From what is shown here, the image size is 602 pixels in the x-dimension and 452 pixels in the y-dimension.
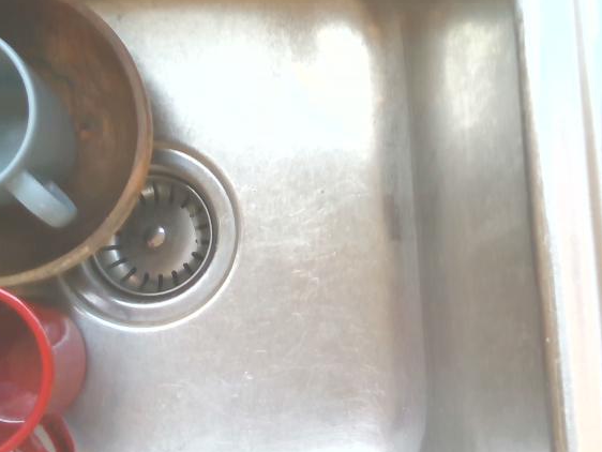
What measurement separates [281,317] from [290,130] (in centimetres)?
11.6

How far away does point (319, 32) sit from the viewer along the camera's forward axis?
40.3 centimetres

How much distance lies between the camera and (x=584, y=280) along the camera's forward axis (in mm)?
216

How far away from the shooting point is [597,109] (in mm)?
218

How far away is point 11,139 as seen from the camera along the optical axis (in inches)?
15.20

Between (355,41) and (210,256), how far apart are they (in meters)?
0.160

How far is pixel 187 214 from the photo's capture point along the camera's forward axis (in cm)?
39.9

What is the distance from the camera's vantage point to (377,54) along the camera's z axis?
1.309ft

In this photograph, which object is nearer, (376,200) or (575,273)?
(575,273)

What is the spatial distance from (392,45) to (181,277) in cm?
19.0

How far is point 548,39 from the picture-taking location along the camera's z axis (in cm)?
22.1

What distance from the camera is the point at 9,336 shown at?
1.202 feet

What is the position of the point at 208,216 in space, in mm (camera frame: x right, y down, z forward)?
(-56, -6, 396)

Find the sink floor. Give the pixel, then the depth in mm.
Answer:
(319, 228), 397 mm

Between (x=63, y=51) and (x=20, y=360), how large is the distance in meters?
0.178

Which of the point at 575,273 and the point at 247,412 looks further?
the point at 247,412

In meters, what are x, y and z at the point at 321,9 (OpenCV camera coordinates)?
(0.013, -0.135, 0.403)
